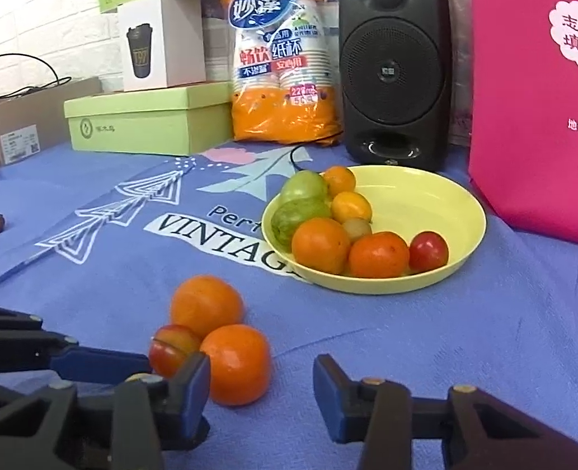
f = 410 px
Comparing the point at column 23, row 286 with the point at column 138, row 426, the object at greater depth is the point at column 23, row 286.
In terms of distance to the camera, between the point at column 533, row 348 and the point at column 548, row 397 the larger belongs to the point at column 533, row 348.
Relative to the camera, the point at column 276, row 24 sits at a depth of 0.51 meters.
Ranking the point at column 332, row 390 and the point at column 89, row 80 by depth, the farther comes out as the point at column 89, row 80.
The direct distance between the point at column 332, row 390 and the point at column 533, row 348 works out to 0.18 meters.
